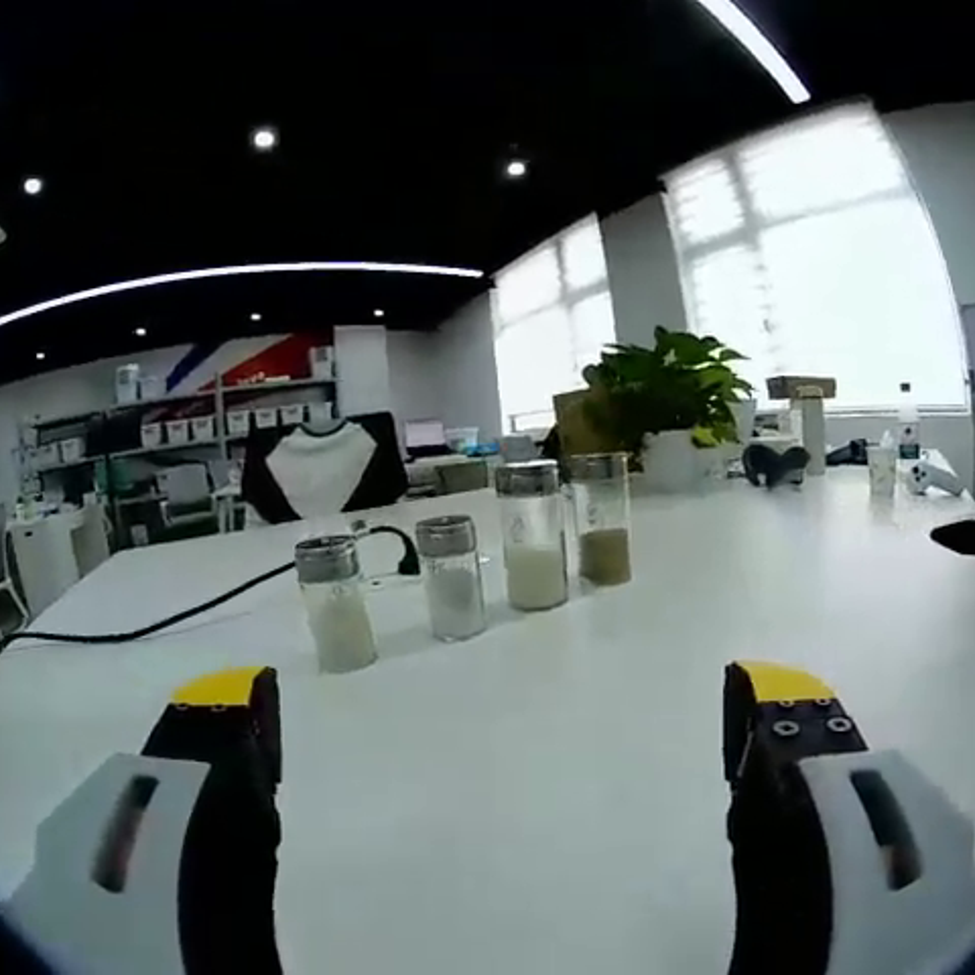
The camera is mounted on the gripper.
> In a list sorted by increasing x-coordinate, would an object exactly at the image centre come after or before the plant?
before
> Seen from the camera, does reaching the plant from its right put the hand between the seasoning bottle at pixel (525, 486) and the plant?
no
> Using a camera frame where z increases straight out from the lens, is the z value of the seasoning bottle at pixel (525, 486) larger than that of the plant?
no
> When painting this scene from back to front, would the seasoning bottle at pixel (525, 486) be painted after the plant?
yes
